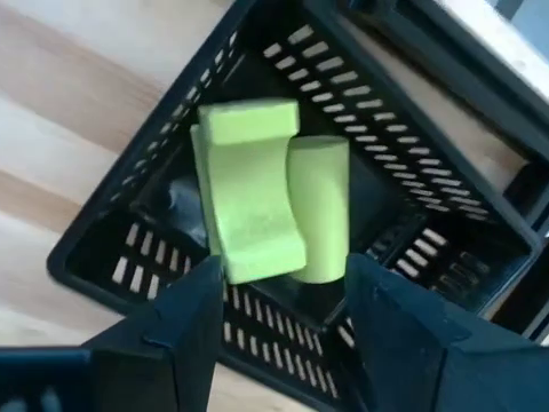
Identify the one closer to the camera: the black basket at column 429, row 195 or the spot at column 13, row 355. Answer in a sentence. Looking at the black basket at column 429, row 195 and the spot at column 13, row 355, what sits nearer the lens is the spot at column 13, row 355.
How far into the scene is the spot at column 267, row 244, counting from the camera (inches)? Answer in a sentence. Along the camera's viewing axis, the spot at column 267, row 244 is 5.4 in out.
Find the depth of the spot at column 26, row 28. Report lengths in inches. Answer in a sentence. In this image, the depth of the spot at column 26, row 28 is roughly 5.2 in.
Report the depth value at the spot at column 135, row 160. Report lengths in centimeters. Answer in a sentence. Measured from the camera, the spot at column 135, row 160 is 10.7 cm away.
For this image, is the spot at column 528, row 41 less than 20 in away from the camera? yes
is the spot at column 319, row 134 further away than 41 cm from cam no
